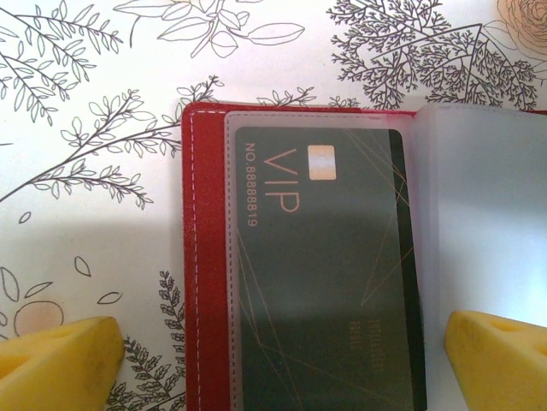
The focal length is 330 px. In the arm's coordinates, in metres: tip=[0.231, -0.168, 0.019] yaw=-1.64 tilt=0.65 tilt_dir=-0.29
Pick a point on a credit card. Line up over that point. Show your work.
Credit card: at (331, 340)
Spot straight below the gripper: (282, 328)
Gap right in the picture ≈ 0.014 m
Gap up in the picture ≈ -0.004 m
Picture right, in the arm's axes = (cos(yaw), sin(yaw)) = (cos(-1.64), sin(-1.64)) = (-0.069, -0.998)
Picture up, in the arm's axes = (-sin(yaw), cos(yaw)) = (0.998, -0.069)
Move = gap right × picture right + gap up × picture up = 0.014 × (-0.069, -0.998) + (-0.004) × (0.998, -0.069) = (-0.005, -0.014) m
New position = tip + move = (0.231, -0.168) + (-0.005, -0.014) = (0.226, -0.182) m
Length of the move = √((-0.005)² + (-0.014)²) = 0.015 m
Lined up already (within 0.02 m)? 0.015 < 0.02, so yes
